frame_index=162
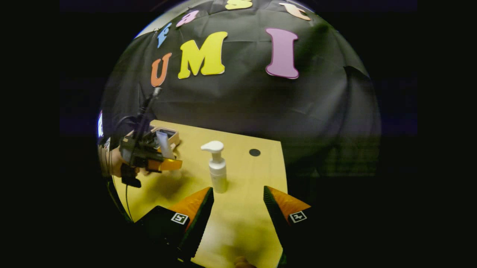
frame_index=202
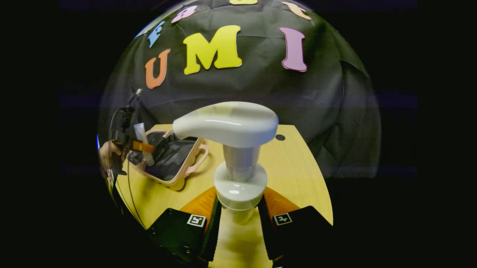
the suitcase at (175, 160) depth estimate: 49.0 cm.
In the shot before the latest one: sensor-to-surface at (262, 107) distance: 61.7 cm.
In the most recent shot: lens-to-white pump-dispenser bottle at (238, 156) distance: 7.2 cm.
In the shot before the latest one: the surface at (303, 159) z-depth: 76.8 cm.
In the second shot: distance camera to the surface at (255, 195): 8.8 cm.
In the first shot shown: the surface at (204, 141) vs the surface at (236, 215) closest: The surface at (236, 215).
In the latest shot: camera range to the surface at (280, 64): 48.3 cm.
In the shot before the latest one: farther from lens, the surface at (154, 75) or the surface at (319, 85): The surface at (154, 75).
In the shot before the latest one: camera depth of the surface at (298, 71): 44.8 cm.
